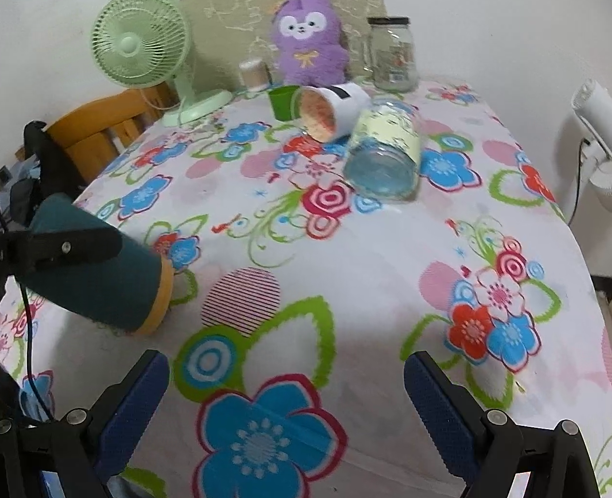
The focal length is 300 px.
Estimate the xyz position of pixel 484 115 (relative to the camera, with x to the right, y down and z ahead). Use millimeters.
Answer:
(278, -211, 370)

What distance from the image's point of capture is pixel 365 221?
0.242 meters

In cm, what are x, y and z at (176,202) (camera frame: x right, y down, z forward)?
(-14.9, -5.6, 32.2)

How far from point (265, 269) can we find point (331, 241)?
2.17 inches

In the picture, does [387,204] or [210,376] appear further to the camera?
[387,204]

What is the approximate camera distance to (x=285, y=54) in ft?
1.631

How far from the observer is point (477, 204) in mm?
236

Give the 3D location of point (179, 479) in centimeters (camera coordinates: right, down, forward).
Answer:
(-7.1, 13.1, 12.1)

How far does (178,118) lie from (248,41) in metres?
0.247

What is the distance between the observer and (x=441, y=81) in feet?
1.663

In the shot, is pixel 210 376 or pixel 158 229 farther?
pixel 158 229

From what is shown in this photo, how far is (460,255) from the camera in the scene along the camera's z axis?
20.1 cm

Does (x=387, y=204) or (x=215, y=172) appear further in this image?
(x=215, y=172)

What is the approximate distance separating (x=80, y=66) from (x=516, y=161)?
3.596 ft

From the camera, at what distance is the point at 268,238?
24.8 centimetres

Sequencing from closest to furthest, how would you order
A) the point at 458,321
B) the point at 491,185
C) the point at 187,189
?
the point at 458,321, the point at 491,185, the point at 187,189

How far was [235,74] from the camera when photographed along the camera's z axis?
62.7cm

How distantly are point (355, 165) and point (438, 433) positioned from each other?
0.672 ft

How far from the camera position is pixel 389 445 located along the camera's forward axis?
12.5 centimetres

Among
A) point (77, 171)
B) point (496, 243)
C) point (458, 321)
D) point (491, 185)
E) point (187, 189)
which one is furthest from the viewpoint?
point (77, 171)

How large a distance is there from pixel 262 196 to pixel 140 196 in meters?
0.196

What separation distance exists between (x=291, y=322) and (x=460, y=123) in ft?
1.178

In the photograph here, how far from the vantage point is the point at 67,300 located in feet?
0.437
